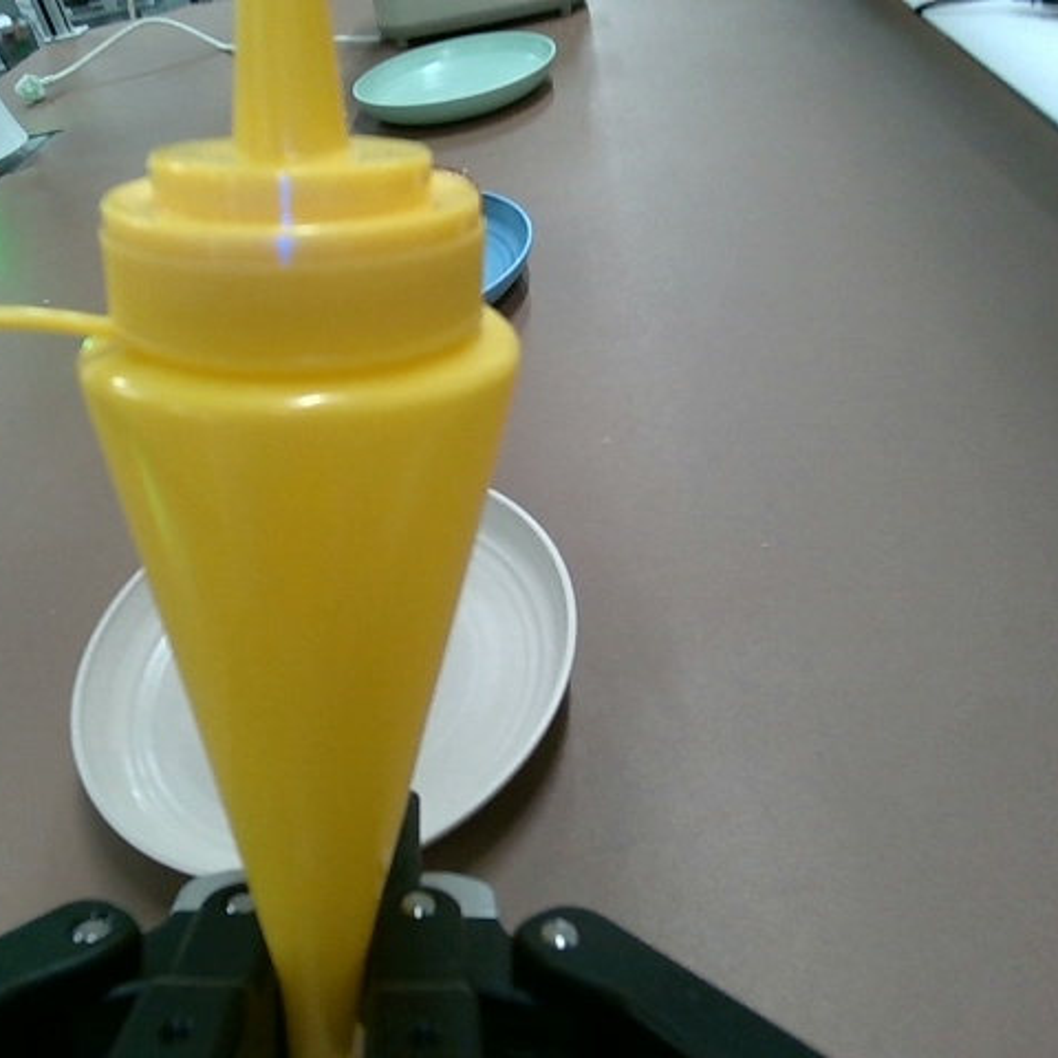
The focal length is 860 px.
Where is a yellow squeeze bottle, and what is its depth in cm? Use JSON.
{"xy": [298, 395], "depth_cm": 7.6}
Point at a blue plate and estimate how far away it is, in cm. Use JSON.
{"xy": [508, 221], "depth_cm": 56.8}
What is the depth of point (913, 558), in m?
0.331
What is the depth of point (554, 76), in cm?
82.1
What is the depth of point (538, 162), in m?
0.680
